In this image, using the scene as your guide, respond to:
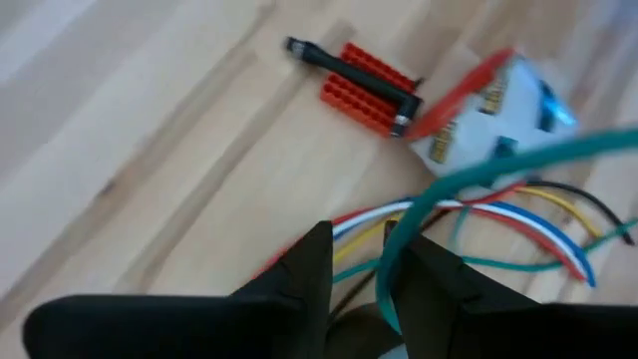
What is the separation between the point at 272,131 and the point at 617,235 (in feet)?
1.032

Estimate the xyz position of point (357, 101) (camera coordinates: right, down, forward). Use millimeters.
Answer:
(25, -59, 233)

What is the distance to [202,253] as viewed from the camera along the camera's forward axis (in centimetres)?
21.4

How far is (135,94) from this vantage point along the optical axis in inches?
8.54

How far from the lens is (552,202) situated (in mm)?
275

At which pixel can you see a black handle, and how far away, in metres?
[368,84], 0.230 metres

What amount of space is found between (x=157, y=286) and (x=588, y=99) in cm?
39.2

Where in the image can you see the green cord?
[384,261]

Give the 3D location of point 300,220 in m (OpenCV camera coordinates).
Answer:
(-0.015, 0.027, 0.229)

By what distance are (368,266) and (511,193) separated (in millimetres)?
141

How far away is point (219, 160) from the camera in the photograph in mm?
223

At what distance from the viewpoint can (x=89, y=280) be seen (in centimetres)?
19.8

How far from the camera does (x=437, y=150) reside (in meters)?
0.192

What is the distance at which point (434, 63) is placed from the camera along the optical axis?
0.267m

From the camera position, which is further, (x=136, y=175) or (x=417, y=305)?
(x=136, y=175)

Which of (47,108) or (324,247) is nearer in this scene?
(324,247)

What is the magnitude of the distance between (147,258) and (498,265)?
0.258 m

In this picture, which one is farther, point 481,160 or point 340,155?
point 340,155

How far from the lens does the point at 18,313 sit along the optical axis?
0.621 ft
